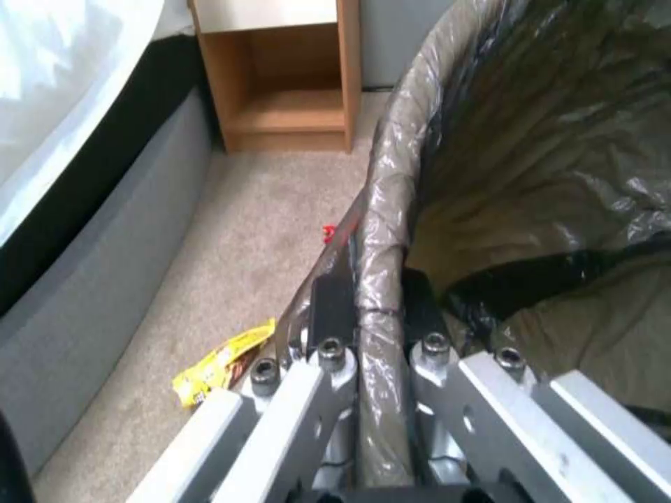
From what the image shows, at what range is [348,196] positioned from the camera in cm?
88.0

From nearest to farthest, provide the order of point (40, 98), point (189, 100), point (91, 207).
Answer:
point (40, 98)
point (91, 207)
point (189, 100)

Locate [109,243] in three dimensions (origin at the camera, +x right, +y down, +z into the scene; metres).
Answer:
(-0.403, -0.018, 0.612)

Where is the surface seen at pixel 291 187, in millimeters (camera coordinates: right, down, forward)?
(-115, -139, 926)

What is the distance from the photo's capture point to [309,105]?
105.6 centimetres

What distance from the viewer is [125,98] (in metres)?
0.65

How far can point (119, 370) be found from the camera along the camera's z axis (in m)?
0.64

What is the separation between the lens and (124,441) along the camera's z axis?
0.56 metres

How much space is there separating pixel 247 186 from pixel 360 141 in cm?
34.4

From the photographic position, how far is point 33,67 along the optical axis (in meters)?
0.43

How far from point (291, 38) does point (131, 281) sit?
2.559ft

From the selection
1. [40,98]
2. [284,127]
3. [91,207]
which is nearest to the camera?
[40,98]

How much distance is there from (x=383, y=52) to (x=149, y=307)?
0.90 m

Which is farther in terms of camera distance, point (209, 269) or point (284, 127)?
point (284, 127)

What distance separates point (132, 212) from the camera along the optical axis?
2.180ft

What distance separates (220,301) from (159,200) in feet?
0.71

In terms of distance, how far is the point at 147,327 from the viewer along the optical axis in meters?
0.69

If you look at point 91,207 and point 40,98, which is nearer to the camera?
point 40,98

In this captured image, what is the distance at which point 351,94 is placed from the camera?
977 millimetres

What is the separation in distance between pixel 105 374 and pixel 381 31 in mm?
1012

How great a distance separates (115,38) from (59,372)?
40.5cm

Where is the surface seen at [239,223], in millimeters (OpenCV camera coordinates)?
(-237, -63, 861)

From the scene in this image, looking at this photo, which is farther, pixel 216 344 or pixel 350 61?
pixel 350 61
